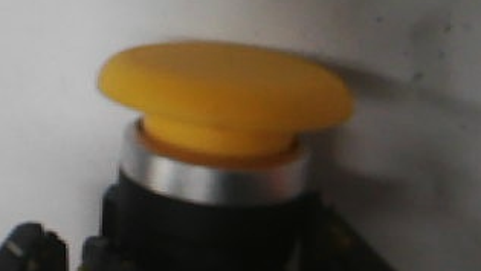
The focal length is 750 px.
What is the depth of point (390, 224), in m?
0.125
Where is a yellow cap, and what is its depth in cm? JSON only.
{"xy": [216, 100], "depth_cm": 9.9}
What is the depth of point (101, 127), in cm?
13.1
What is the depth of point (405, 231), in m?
0.125
